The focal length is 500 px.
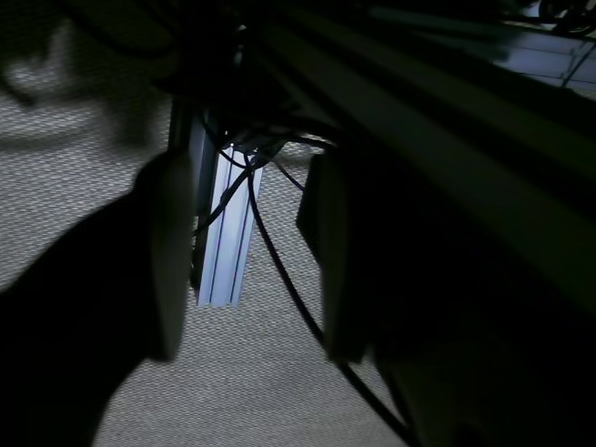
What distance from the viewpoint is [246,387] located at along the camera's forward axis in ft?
3.04

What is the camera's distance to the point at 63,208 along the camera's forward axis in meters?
0.76

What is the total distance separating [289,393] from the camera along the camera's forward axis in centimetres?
96.3

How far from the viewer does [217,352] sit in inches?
34.44

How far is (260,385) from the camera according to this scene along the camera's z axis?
935 millimetres

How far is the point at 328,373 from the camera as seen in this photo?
96.2 cm

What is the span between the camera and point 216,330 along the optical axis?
851 mm
